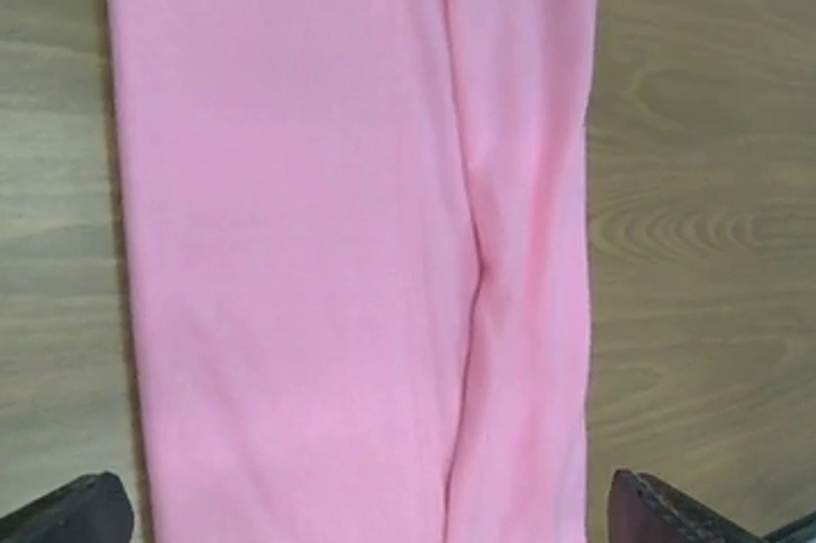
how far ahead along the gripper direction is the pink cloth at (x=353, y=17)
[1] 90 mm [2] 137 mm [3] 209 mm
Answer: [3] 209 mm
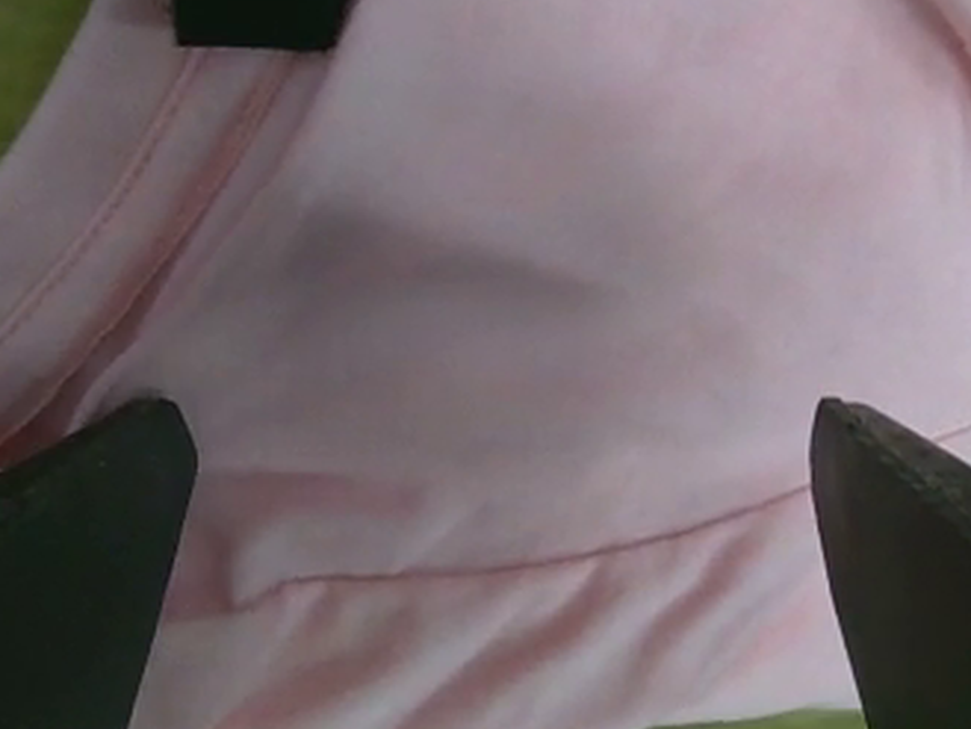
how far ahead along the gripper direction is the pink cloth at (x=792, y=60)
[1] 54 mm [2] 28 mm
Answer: [1] 54 mm
